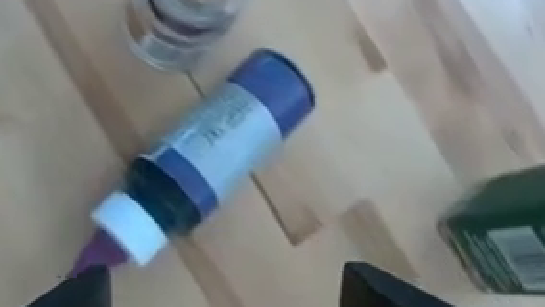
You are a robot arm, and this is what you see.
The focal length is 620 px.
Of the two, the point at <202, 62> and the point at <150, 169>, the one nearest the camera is the point at <150, 169>.
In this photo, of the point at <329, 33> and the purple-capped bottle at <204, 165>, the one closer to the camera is the purple-capped bottle at <204, 165>.
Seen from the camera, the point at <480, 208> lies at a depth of 28 centimetres.
